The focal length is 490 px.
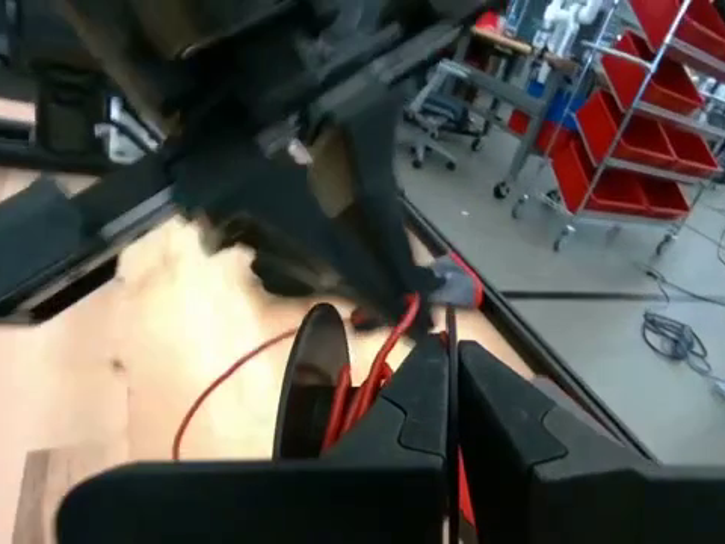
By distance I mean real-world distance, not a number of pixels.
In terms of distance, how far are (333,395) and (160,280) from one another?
1.047ft

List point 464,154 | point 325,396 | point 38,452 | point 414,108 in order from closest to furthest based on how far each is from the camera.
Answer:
point 325,396
point 38,452
point 414,108
point 464,154

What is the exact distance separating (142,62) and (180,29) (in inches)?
0.78

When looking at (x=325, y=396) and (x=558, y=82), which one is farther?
(x=558, y=82)

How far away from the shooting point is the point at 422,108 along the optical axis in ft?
11.171

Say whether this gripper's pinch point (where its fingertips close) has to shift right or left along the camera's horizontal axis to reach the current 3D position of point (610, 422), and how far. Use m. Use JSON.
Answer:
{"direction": "right", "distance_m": 0.173}

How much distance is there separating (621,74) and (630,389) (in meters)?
1.745

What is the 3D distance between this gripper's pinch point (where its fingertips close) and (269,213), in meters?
0.068

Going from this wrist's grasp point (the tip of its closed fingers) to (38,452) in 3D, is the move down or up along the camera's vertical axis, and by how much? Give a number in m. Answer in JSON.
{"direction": "down", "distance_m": 0.070}

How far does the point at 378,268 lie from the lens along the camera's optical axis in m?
0.165

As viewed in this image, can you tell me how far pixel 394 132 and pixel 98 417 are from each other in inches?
9.16

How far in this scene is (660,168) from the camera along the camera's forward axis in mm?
2874

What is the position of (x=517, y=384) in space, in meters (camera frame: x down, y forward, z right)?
(0.019, 0.079, 0.026)

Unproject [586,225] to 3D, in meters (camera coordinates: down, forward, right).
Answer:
(-0.334, 3.401, 1.625)

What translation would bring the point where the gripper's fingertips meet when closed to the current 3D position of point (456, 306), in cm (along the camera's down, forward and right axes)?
(1.5, 37.2, 7.4)

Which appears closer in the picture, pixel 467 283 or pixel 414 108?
pixel 467 283

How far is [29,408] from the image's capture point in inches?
10.76

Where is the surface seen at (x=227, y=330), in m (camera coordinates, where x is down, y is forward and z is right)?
(0.042, 0.366, -0.098)

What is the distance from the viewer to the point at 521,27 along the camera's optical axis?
11.394 ft

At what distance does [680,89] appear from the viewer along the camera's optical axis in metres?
2.644

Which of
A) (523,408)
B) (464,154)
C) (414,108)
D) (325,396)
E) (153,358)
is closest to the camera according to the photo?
(523,408)

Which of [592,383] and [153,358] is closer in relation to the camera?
[153,358]

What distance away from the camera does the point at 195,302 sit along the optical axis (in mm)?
383

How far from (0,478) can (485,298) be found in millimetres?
385

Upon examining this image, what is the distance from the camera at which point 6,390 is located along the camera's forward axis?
27.9 cm

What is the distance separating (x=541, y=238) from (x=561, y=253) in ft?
0.544

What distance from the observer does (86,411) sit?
0.280m
